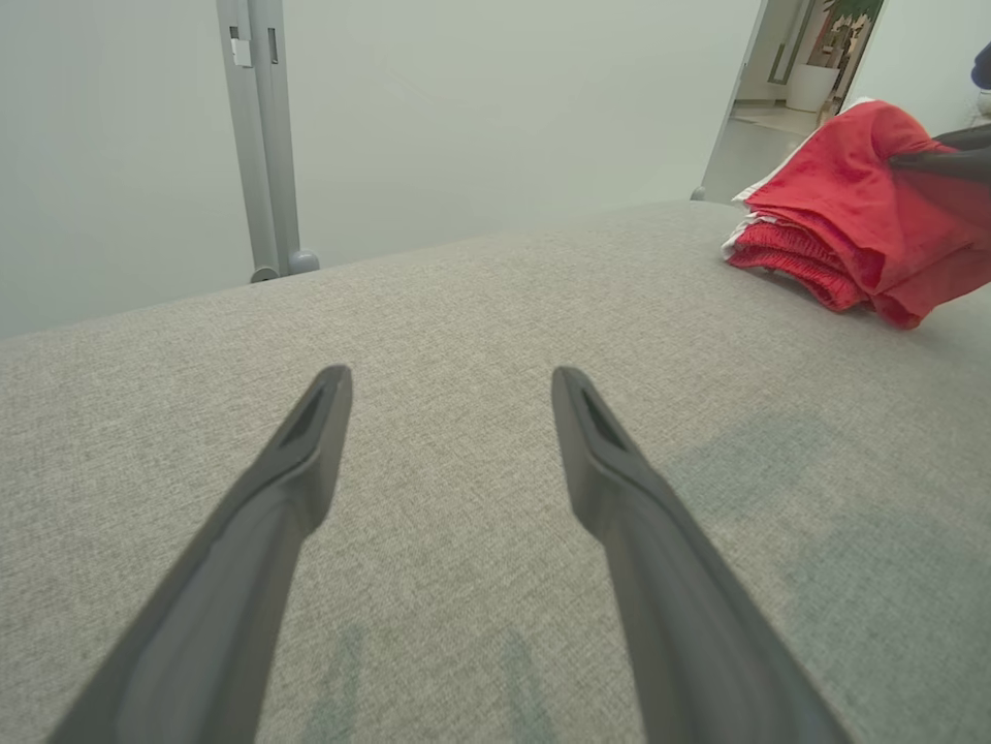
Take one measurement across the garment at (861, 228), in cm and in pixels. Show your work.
True size ≈ 15.1 cm
Endpoints: (791, 157), (937, 304)
Apparent size = √((937 - 791)² + (304 - 157)²) = 207 px
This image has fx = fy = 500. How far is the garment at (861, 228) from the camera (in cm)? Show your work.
Depth = focal length × true size / apparent size = 500 × 15.1 / 207 = 36.5 cm
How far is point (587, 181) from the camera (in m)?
0.935
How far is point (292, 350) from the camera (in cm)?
26.2
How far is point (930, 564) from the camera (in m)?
0.184
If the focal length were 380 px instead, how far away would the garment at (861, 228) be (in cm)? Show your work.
Depth = focal length × true size / apparent size = 380 × 15.1 / 207 = 27.7 cm
